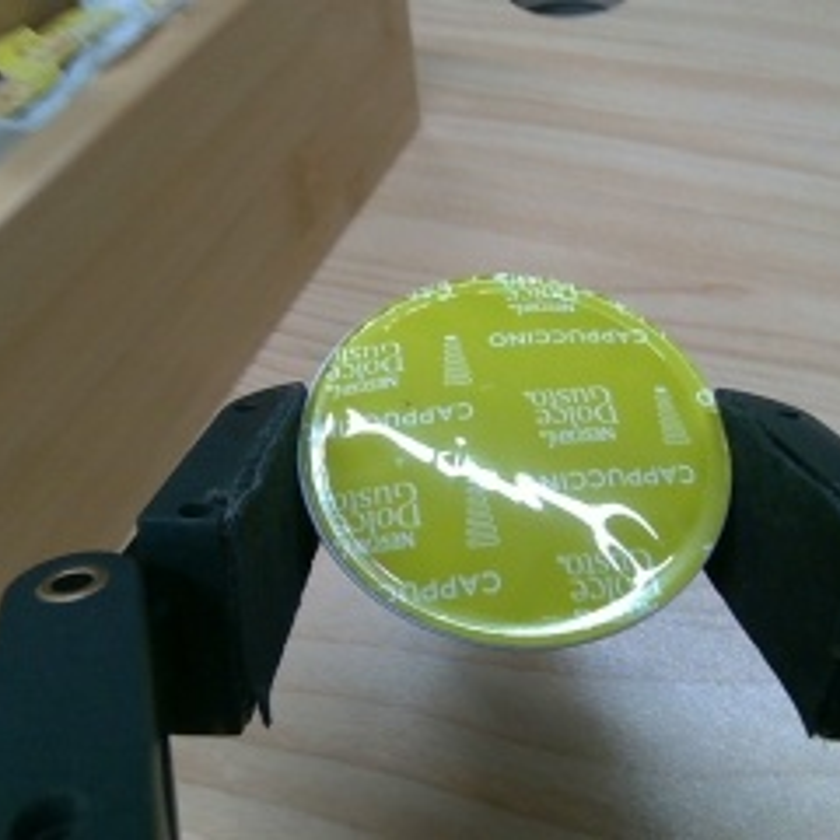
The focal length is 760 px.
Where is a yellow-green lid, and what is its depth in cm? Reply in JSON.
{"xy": [516, 463], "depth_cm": 8.1}
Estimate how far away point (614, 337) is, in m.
0.090
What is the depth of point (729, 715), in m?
0.137
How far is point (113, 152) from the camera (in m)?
0.134
